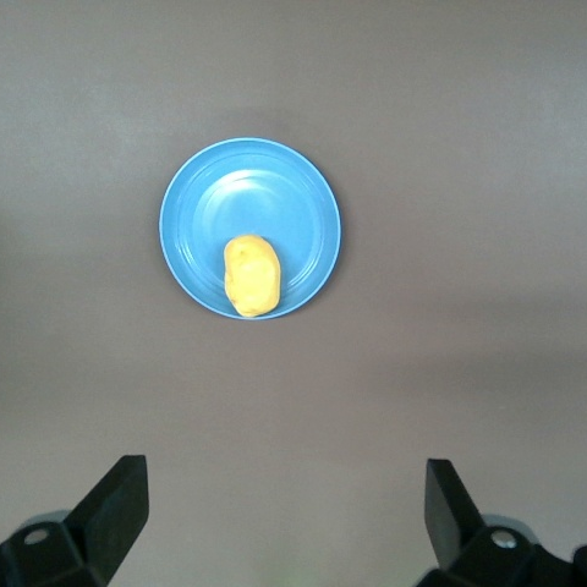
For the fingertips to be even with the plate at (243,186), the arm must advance 386 millimetres.
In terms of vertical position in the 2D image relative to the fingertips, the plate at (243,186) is further up.
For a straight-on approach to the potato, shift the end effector 59 millimetres to the left and 49 millimetres up.
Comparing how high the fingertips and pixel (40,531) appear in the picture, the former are higher.
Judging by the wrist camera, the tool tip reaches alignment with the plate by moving up.
